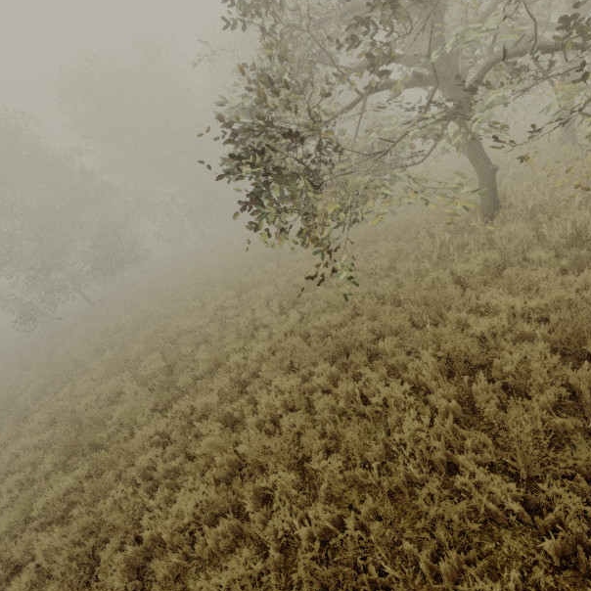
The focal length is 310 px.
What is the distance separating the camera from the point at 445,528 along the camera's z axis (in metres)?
3.34

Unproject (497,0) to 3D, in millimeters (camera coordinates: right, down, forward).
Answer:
(4993, -7276, 7819)

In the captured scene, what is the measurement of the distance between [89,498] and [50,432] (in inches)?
175

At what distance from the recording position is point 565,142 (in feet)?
37.1

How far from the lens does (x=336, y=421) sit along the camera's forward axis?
5.39 m

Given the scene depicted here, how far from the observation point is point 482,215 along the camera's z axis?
9.11 metres

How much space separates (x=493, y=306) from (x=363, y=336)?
2.51 m

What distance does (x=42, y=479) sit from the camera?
6644 mm

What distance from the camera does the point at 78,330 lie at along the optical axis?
20.8 m

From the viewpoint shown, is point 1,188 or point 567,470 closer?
point 567,470

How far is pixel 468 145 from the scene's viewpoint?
838 cm

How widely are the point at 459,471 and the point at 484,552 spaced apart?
84 centimetres

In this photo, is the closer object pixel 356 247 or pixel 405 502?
pixel 405 502

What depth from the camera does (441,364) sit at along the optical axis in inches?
199

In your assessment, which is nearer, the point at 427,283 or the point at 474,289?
the point at 474,289

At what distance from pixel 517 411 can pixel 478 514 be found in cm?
118

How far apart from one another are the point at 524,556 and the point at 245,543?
3264 mm

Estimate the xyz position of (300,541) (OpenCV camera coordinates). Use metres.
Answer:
(0.07, 3.04, 3.82)

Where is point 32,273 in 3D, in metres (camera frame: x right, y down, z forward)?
(-17.75, -1.46, 21.24)

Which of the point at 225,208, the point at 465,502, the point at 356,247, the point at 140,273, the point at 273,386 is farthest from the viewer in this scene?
the point at 140,273

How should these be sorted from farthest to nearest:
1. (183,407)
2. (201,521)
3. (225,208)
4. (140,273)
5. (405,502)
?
1. (140,273)
2. (225,208)
3. (183,407)
4. (201,521)
5. (405,502)

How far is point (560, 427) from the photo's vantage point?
146 inches

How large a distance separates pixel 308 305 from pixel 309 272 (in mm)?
2159
